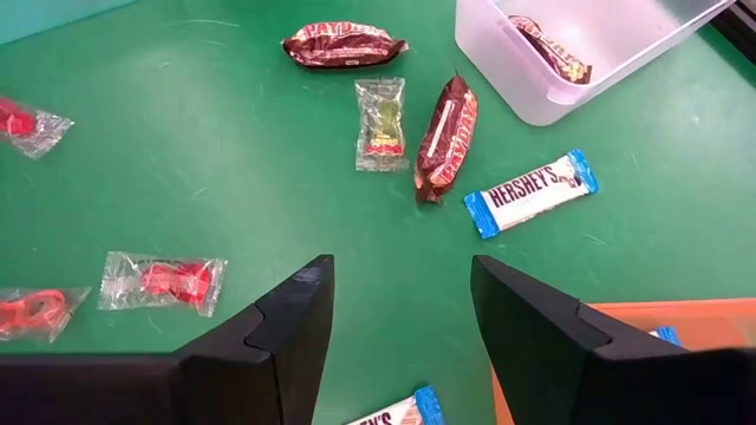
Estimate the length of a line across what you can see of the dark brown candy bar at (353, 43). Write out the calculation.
Real size: about 9.1 cm
Endpoints: (284, 46), (405, 42)
Apparent size = sqrt((405 - 284)^2 + (46 - 42)^2) = 121 px
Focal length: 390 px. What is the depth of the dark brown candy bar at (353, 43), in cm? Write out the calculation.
Depth = focal length * real size / apparent size = 390 * 9.1 / 121 = 29.3 cm
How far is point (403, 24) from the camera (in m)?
0.32
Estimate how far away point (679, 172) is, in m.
0.28
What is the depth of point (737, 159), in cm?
28.2
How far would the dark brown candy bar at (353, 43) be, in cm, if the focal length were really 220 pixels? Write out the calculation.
Depth = focal length * real size / apparent size = 220 * 9.1 / 121 = 16.5 cm
